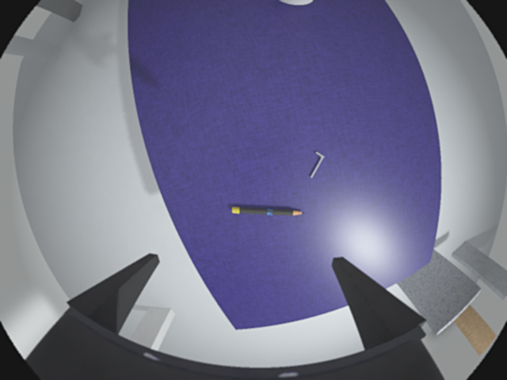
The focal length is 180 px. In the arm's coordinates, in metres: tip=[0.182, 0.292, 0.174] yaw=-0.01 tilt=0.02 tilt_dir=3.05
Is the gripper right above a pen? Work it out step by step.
Pen: pixel (265, 211)
Going straight down, the gripper lands at: (255, 186)
Gap right in the picture ≈ 0.017 m
Gap up in the picture ≈ -0.040 m
Picture right, in the arm's axes = (cos(yaw), sin(yaw)) = (cos(-0.01), sin(-0.01)) = (1.000, -0.010)
Picture up, in the arm's axes = (-sin(yaw), cos(yaw)) = (0.010, 1.000)
Move = gap right × picture right + gap up × picture up = 0.017 × (1.000, -0.010) + (-0.040) × (0.010, 1.000) = (0.017, -0.040) m
Target = tip + move = (0.182, 0.292) + (0.017, -0.040) = (0.199, 0.252) m
Distance to move = √(0.017² + (-0.040)²) = 0.043 m
Lined up (within 0.02 m)? 0.043 ≥ 0.02, so no
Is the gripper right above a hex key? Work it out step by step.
Hex key: pixel (318, 164)
Going straight down, the gripper lands at: (255, 186)
Gap right in the picture ≈ 0.103 m
Gap up in the picture ≈ 0.039 m
Picture right, in the arm's axes = (cos(yaw), sin(yaw)) = (cos(-0.01), sin(-0.01)) = (1.000, -0.010)
Picture up, in the arm's axes = (-sin(yaw), cos(yaw)) = (0.010, 1.000)
Move = gap right × picture right + gap up × picture up = 0.103 × (1.000, -0.010) + 0.039 × (0.010, 1.000) = (0.103, 0.038) m
Target = tip + move = (0.182, 0.292) + (0.103, 0.038) = (0.285, 0.330) m
Distance to move = √(0.103² + 0.038²) = 0.110 m
Lined up (within 0.02 m)? 0.110 ≥ 0.02, so no
